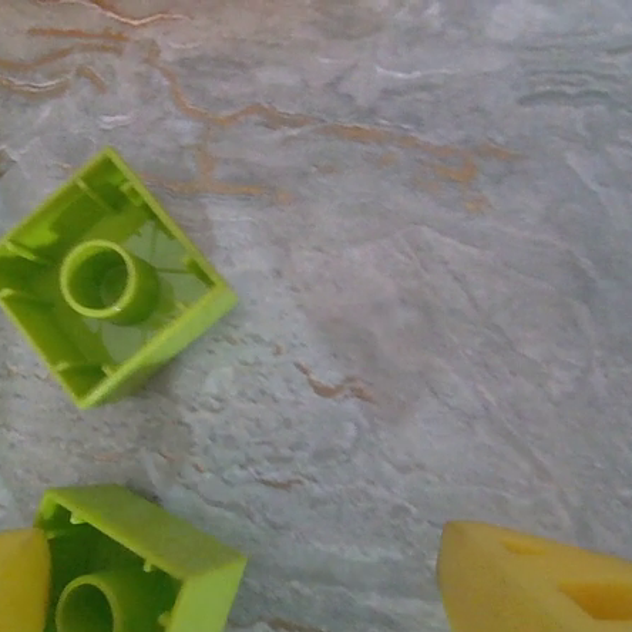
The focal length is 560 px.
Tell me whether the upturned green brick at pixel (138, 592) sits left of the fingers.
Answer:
yep
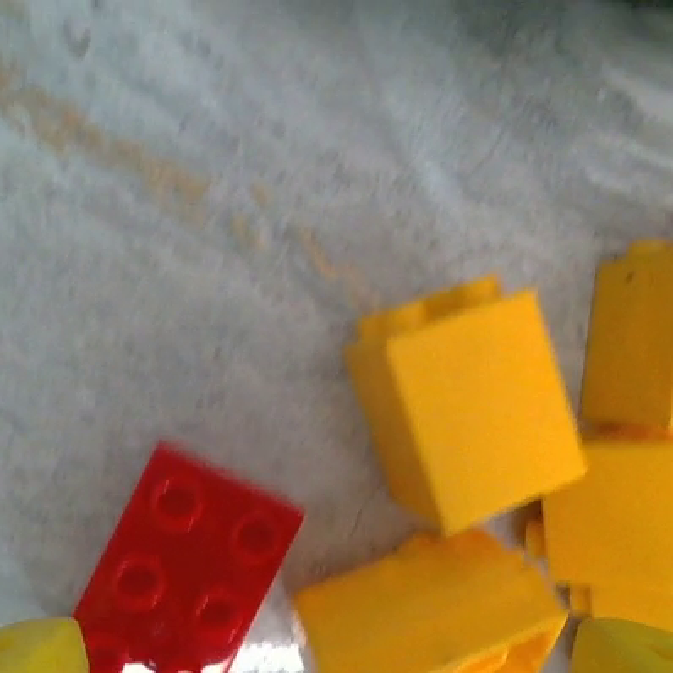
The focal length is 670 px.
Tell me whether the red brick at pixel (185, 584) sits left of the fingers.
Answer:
yep
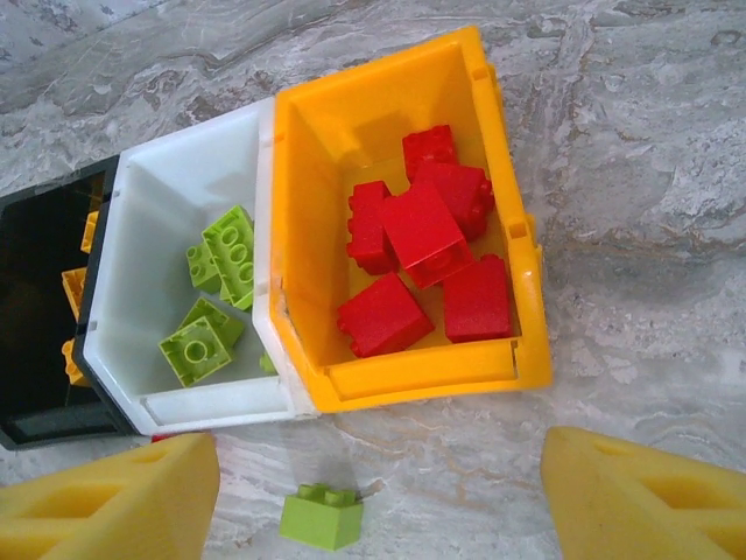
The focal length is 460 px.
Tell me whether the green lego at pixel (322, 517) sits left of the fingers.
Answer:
yep
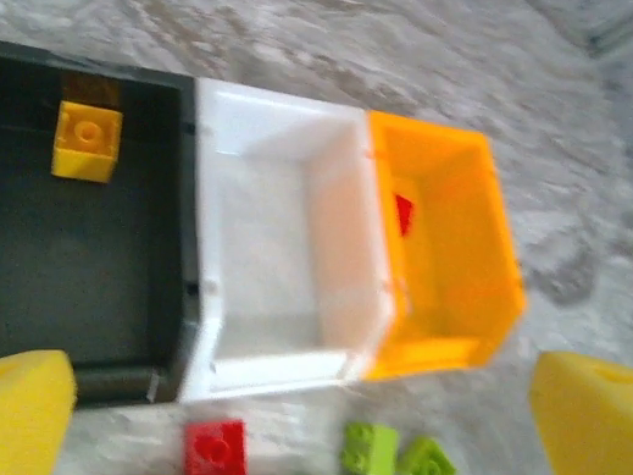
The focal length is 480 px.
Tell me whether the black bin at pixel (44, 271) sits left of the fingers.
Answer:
yep
